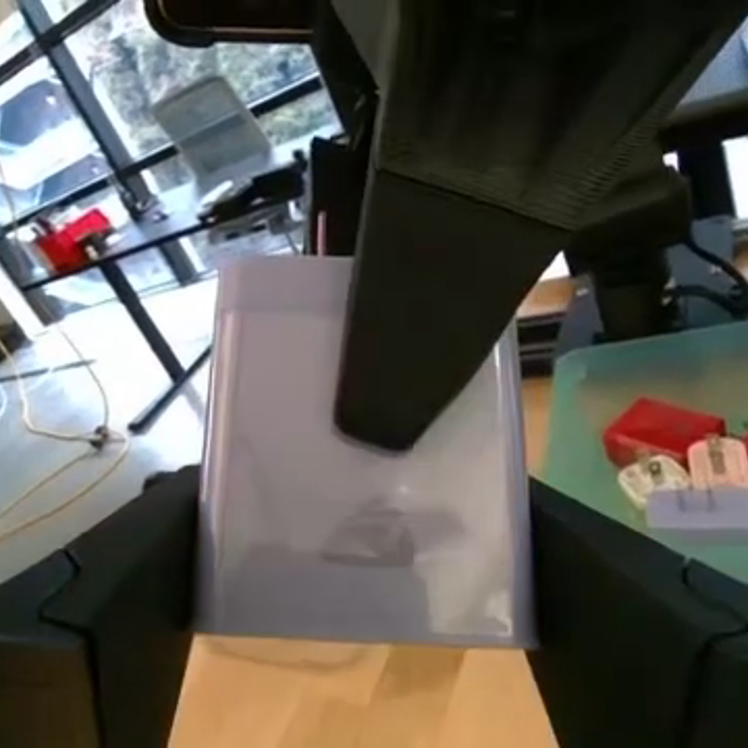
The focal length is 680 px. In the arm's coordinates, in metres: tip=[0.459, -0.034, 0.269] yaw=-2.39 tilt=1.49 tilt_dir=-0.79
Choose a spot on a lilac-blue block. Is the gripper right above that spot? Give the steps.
Lilac-blue block: at (364, 522)
Spot straight below the gripper: (349, 498)
Offset right in the image: about 0.003 m
Offset up in the image: about -0.018 m
Image right, in the arm's axes = (cos(yaw), sin(yaw)) = (cos(-2.39), sin(-2.39)) = (-0.731, -0.683)
Image up, in the arm's axes = (-sin(yaw), cos(yaw)) = (0.683, -0.731)
Move = offset right * image right + offset up * image up = 0.003 * (-0.731, -0.683) + (-0.018) * (0.683, -0.731) = (-0.014, 0.011) m
Goal = tip + move = (0.459, -0.034) + (-0.014, 0.011) = (0.445, -0.023) m
Length of the move = sqrt((-0.014)^2 + 0.011^2) = 0.018 m
Lined up (within 0.02 m)? 0.018 < 0.02, so yes
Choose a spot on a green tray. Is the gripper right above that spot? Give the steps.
Green tray: at (593, 418)
Spot straight below the gripper: (349, 498)
Offset right in the image: about 0.124 m
Offset up in the image: about 0.323 m
Image right, in the arm's axes = (cos(yaw), sin(yaw)) = (cos(-2.39), sin(-2.39)) = (-0.731, -0.683)
Image up, in the arm's axes = (-sin(yaw), cos(yaw)) = (0.683, -0.731)
Move = offset right * image right + offset up * image up = 0.124 * (-0.731, -0.683) + 0.323 * (0.683, -0.731) = (0.130, -0.321) m
Goal = tip + move = (0.459, -0.034) + (0.130, -0.321) = (0.589, -0.355) m
Length of the move = sqrt(0.130^2 + (-0.321)^2) = 0.346 m
Lined up (within 0.02 m)? 0.346 >= 0.02, so no
